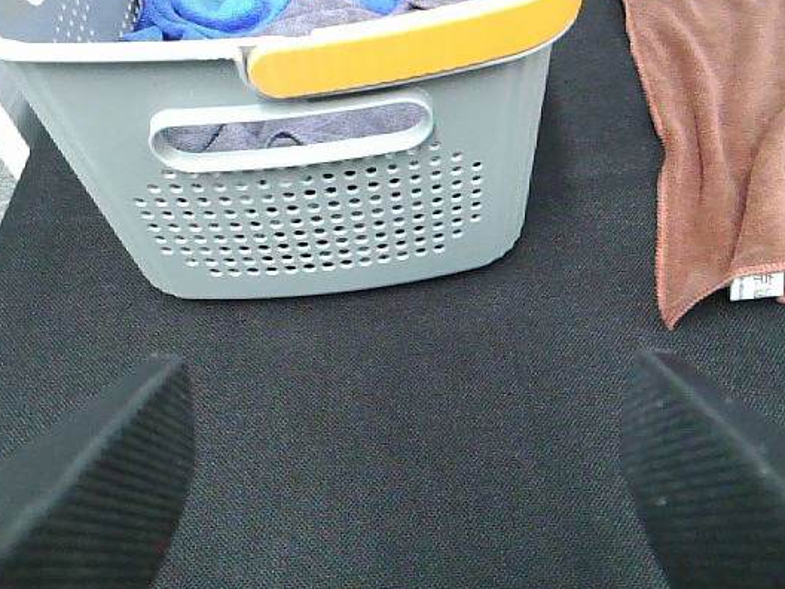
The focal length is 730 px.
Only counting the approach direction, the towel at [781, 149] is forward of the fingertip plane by 0.33 metres.
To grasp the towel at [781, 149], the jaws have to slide right.
